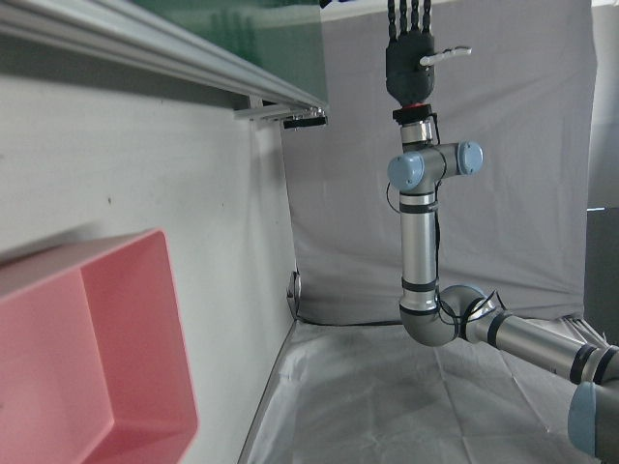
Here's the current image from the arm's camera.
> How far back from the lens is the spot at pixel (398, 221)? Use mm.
1457 millimetres.
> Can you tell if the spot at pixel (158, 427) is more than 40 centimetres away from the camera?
Yes.
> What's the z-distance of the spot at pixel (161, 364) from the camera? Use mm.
487 millimetres.
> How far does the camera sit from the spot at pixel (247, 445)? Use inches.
36.8 inches.
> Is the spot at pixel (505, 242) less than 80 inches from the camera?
Yes.
